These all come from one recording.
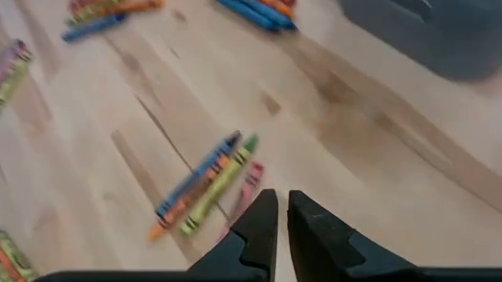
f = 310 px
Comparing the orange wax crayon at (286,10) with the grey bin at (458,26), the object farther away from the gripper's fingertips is the orange wax crayon.
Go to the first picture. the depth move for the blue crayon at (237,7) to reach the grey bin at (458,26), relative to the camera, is closer
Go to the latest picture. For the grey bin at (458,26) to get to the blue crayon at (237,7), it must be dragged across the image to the left.
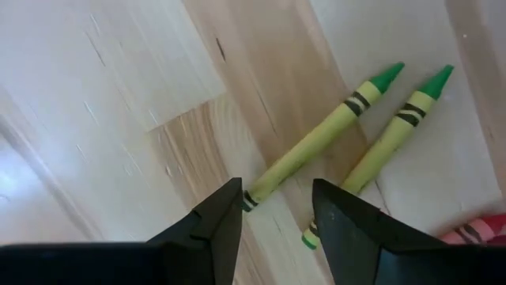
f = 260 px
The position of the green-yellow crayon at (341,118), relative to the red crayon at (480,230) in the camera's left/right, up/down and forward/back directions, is 6.4 centimeters to the left, 4.9 centimeters up and 0.8 centimeters back.
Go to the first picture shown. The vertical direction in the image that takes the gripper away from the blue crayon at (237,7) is down.
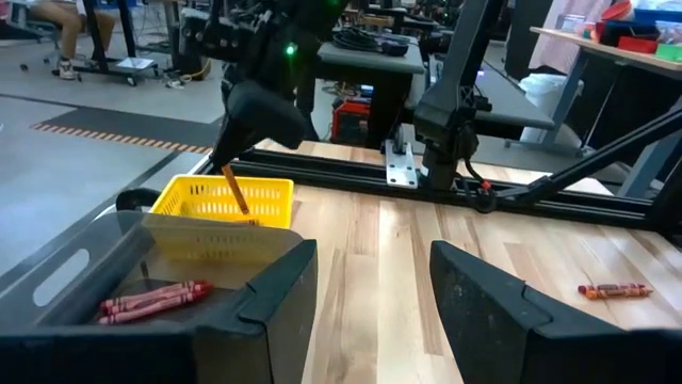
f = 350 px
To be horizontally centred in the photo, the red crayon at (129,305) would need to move right.
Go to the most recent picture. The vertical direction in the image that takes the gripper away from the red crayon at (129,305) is up.
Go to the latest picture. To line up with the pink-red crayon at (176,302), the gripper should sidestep left.
